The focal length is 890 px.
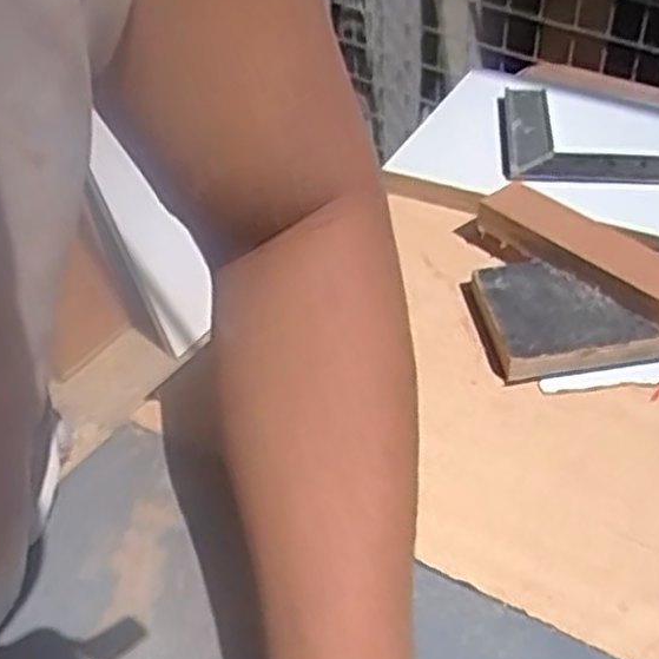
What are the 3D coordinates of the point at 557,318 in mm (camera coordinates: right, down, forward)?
(151, -7, 579)

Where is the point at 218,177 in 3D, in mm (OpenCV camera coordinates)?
(-41, -57, 353)

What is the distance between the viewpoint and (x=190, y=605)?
17.66 inches

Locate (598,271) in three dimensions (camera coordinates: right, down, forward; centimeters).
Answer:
(18.1, -3.9, 58.9)

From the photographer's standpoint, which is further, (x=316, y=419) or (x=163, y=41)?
(x=316, y=419)

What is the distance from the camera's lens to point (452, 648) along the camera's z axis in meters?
0.42

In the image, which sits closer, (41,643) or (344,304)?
(344,304)

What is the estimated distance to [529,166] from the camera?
2.373 ft

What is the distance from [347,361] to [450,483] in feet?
0.56

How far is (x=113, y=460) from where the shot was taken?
53.7cm

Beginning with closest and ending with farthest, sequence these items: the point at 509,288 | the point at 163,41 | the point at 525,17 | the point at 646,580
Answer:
1. the point at 163,41
2. the point at 646,580
3. the point at 509,288
4. the point at 525,17

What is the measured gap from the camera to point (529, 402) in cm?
54.1

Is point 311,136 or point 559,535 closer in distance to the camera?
point 311,136

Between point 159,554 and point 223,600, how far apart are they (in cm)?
4.7

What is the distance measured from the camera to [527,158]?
72.3 cm

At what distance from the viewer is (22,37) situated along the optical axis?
0.809 feet

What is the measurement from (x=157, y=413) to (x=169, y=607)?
0.15m

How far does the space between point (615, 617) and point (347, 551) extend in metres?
0.18

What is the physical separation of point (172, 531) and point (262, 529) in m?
0.15

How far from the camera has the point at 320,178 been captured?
35.4cm

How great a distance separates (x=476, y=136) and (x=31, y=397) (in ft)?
2.02

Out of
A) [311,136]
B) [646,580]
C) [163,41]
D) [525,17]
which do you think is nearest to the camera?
[163,41]

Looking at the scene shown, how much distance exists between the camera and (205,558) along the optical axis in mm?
470
